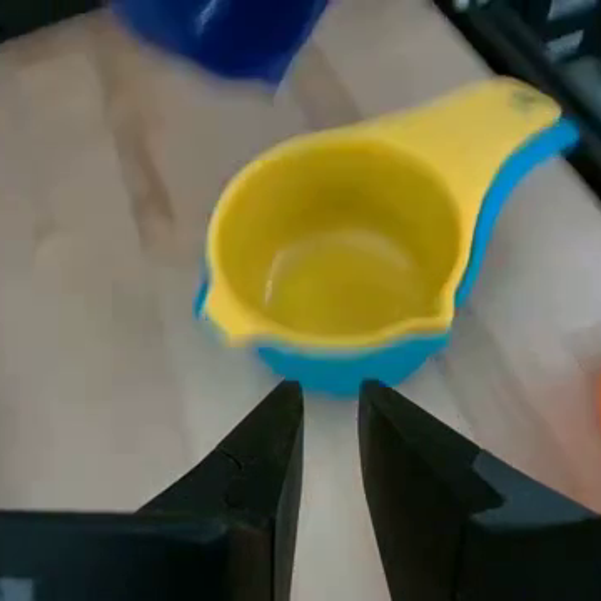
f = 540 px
In the real world, how wide is the yellow plastic measuring cup in meters? Digits only.
0.078

Along the viewing direction, how far away is the yellow plastic measuring cup in meters? Digits only.
0.214

Determine the length of the yellow plastic measuring cup. In meters, please. Digits only.
0.112

